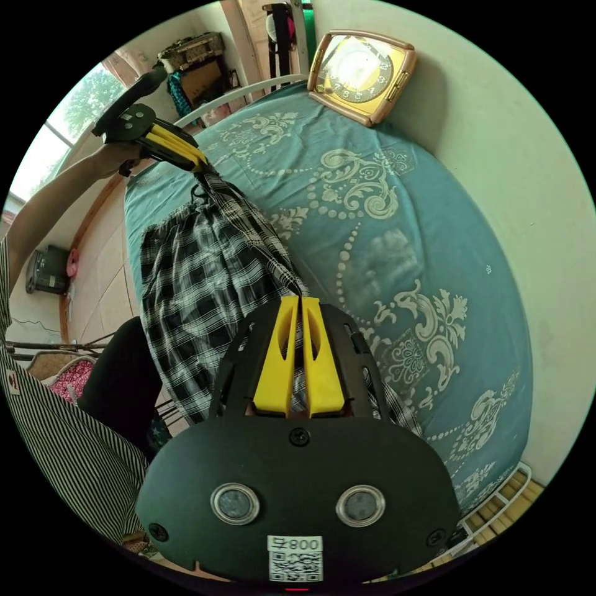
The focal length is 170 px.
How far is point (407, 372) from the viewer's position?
0.203 metres

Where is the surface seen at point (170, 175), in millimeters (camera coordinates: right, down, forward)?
(-294, -298, 275)

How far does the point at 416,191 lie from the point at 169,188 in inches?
19.15

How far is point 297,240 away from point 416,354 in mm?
232

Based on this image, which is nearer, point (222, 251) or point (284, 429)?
point (284, 429)

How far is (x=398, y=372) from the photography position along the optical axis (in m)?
0.204

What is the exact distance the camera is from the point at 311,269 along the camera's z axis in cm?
22.7

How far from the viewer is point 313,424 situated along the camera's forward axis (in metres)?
0.048

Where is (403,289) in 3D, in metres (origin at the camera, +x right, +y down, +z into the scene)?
(0.147, -0.019, 0.212)

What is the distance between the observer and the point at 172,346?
0.733ft

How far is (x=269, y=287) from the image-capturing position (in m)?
0.225

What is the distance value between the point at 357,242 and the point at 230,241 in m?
0.183

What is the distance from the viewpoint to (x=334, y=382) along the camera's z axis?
0.067 metres

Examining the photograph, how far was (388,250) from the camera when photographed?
21.9 centimetres

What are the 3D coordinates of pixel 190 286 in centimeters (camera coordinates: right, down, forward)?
(-16.1, -2.6, 23.7)

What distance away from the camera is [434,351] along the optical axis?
20.0 centimetres

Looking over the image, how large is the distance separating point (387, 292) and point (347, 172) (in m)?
0.206

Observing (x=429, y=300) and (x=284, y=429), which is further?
(x=429, y=300)

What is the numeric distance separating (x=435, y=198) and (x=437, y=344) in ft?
0.817

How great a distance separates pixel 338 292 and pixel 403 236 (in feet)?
0.433
